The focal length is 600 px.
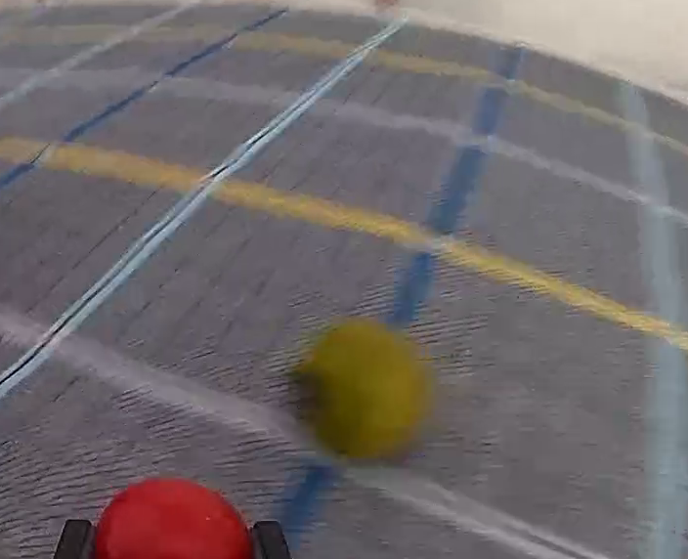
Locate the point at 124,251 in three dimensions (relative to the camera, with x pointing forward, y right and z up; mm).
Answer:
(226, -85, 12)

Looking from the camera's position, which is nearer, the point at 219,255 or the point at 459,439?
the point at 459,439

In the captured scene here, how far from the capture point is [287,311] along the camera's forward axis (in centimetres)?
20.5

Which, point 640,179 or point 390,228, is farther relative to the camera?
point 640,179

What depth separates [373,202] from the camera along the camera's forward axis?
0.264m

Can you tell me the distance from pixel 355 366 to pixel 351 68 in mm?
301

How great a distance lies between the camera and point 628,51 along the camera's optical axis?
74.5cm

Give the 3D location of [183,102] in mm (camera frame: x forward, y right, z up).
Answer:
(346, -91, 110)

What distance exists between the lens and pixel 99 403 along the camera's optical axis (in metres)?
0.167

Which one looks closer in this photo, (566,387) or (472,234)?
(566,387)

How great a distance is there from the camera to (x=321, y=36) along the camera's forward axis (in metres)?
0.461

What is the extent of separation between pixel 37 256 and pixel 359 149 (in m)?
0.164

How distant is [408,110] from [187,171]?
0.141 metres

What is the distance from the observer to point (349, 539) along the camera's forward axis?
0.464 feet

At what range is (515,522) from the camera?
0.491 ft

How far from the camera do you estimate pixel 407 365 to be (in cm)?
15.2

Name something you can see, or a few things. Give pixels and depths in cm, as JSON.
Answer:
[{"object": "cloth", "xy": [518, 504], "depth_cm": 15.4}, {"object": "red fruit", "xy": [173, 555], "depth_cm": 9.3}]

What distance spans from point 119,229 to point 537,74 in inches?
13.56
